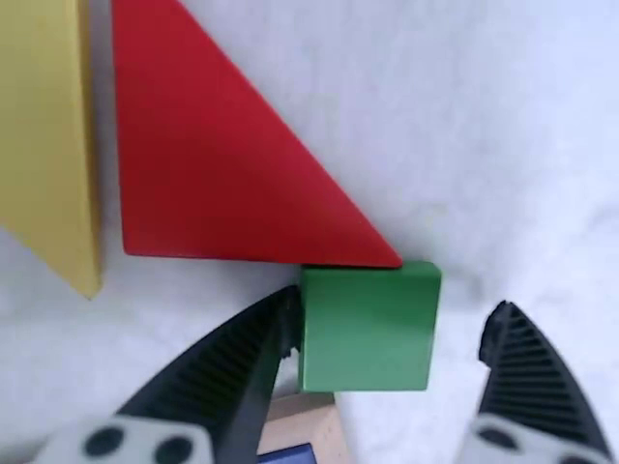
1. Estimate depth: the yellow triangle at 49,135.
9.9 cm
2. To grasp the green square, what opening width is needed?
3.5 cm
